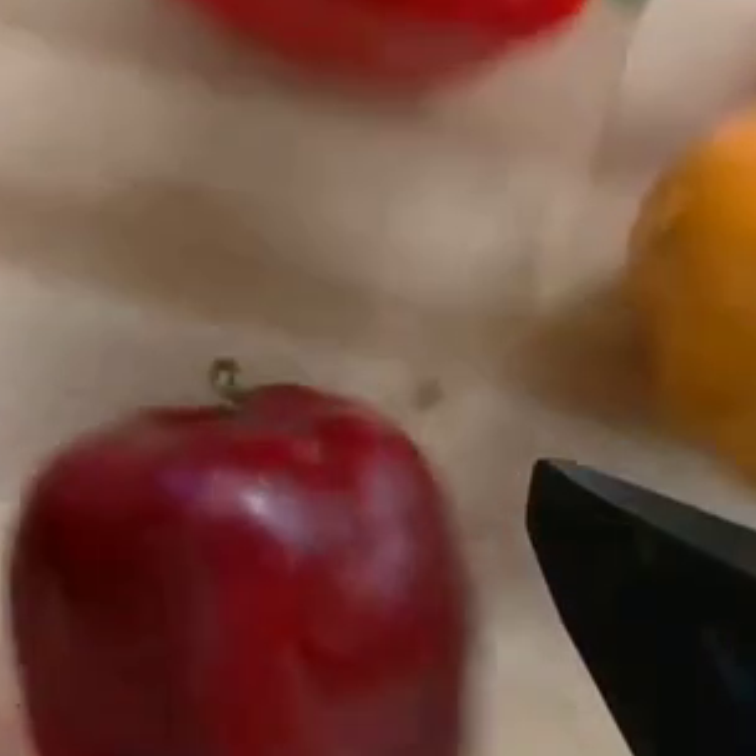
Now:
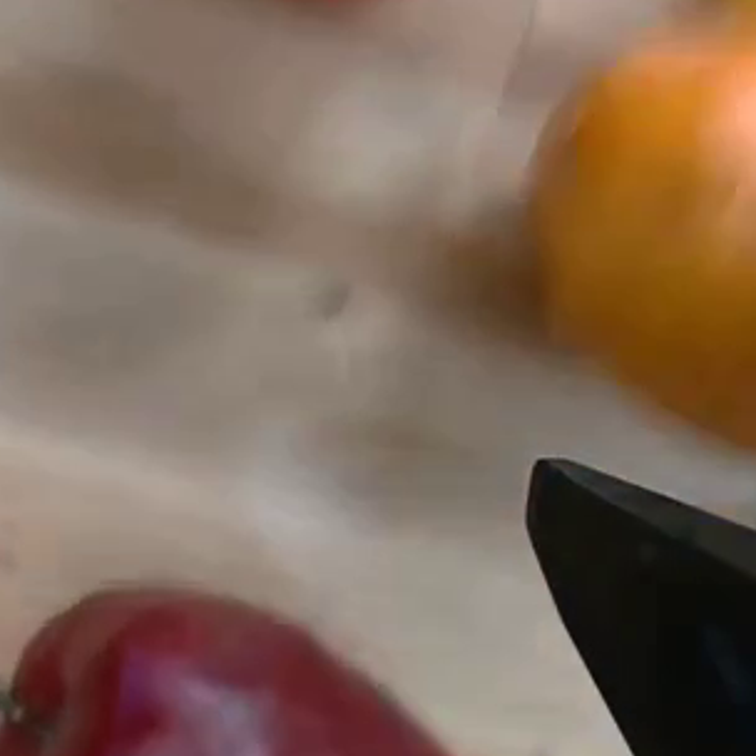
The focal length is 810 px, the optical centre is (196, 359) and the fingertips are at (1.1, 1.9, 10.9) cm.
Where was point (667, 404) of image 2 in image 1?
out of view
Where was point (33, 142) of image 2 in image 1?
[117, 255]
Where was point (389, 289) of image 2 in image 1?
[484, 381]
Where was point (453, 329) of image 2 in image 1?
[555, 421]
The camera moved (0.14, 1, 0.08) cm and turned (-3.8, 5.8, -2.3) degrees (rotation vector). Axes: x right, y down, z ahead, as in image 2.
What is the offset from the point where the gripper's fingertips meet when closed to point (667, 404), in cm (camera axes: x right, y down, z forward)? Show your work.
In image 1: out of view, so can't triangulate
Depth: about 13.6 cm
Right of the camera = (x - centre x) * depth / focal length = (667 - 196) * 13.6 / 810 = 7.9 cm
Down from the camera = (y - centre y) * depth / focal length = (404 - 359) * 13.6 / 810 = 0.8 cm
Offset = (right, down, depth) - fingertips = (7.9, 0.8, 13.6) - (1.1, 1.9, 10.9) = (6.8, -1.1, 2.7) cm
Between the fingers? no
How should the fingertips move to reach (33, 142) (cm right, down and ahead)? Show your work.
In image 1: (117, 255)
Lens distortion: small
Corrected for the turn = (117, 255) rotated by (3.8, -5.8, 2.3) degrees = (37, 193)
Shift in y = 193 - 142 = 51 px
Pixels from centre = 193 - 359 = -166 px
Depth = (focal length * move down - pixels from centre * move ahead) / shift = (810 * 1 - (-166) * 0.08) / 51 = (810 - (-13.28)) / 51 = 823.28 / 51 = 16.1 cm
Right of the camera = (x - centre x) * depth / focal length = (33 - 196) * 16.1 / 810 = -3.2 cm
Down from the camera = (y - centre y) * depth / focal length = (142 - 359) * 16.1 / 810 = -4.3 cm
Offset = (right, down, depth) - fingertips = (-3.2, -4.3, 16.1) - (1.1, 1.9, 10.9) = (-4.3, -6.2, 5.2) cm
Between the fingers? no
